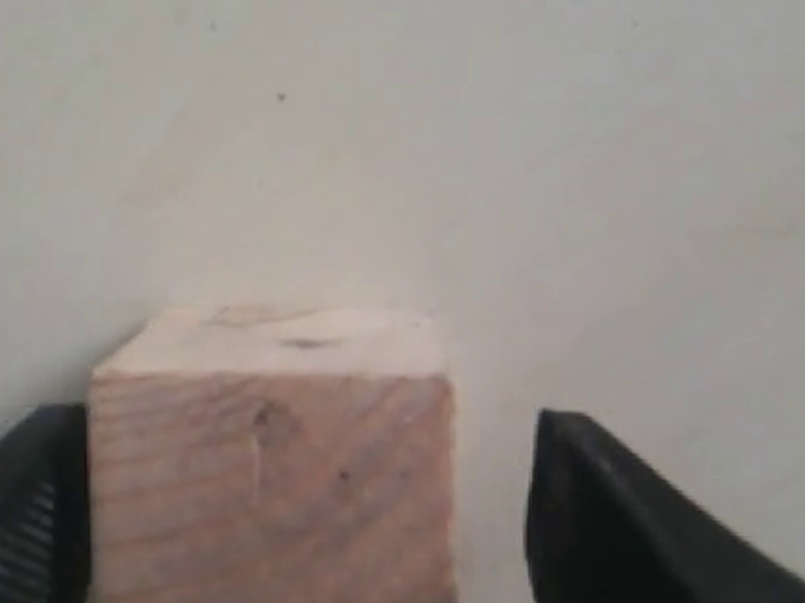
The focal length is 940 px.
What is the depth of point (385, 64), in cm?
13.4
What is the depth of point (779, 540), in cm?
13.7
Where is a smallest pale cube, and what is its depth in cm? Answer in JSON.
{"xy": [269, 450], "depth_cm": 9.8}
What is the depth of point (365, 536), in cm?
9.8
